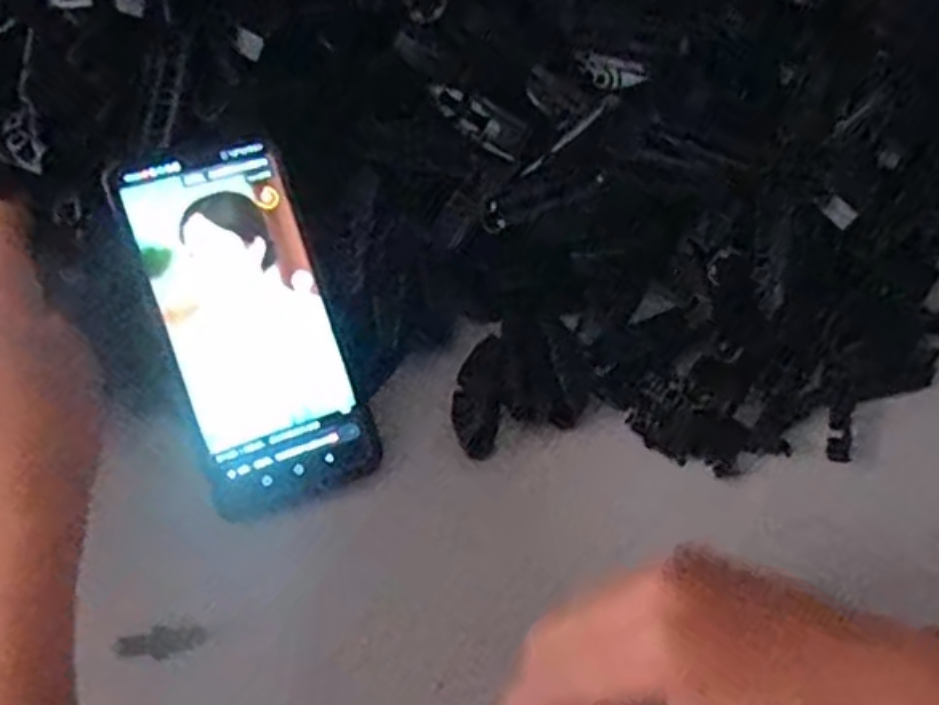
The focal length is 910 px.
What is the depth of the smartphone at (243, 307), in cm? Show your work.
Opposite edges: (188, 147), (309, 498)
Real span across the line of sight ≈ 17.4 cm
Span in the image = √((309 - 188)² + (498 - 147)²) = 371 px
Distance from the camera = focal length · real span / span in the image = 910 · 17.4 / 371 = 42.7 cm
